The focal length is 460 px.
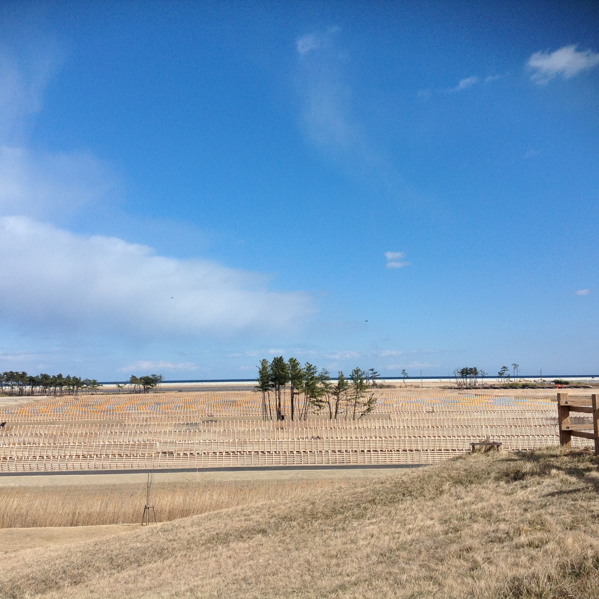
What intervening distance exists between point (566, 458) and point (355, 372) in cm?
3111

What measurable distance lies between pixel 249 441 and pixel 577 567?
68.2 ft

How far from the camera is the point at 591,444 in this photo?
2573cm

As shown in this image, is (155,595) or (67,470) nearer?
(155,595)

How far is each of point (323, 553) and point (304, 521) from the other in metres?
3.05

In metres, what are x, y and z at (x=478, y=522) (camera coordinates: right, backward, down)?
(3.59, -9.23, 4.47)

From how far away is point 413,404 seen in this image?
5597cm

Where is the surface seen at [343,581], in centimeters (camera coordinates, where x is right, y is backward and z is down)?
(76, -788, 484)

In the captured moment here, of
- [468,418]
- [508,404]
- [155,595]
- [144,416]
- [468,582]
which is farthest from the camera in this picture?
[508,404]

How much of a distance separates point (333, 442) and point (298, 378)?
17.9m

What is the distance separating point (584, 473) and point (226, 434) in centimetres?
1997

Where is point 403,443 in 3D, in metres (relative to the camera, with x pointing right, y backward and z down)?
(5.54, -24.53, 7.67)

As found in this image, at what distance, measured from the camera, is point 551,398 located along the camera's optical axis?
6831cm

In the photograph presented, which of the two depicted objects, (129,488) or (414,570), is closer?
(414,570)

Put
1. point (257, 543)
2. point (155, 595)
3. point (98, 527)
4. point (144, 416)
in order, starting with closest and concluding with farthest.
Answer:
point (155, 595)
point (257, 543)
point (98, 527)
point (144, 416)

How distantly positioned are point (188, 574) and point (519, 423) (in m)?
28.0

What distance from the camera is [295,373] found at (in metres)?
43.4

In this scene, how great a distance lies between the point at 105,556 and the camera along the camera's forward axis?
12664 mm

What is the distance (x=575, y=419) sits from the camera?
30828 mm

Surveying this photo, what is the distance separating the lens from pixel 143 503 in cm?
1812

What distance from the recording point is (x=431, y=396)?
76.2 meters

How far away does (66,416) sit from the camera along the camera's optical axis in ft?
166

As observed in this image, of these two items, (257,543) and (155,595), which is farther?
(257,543)
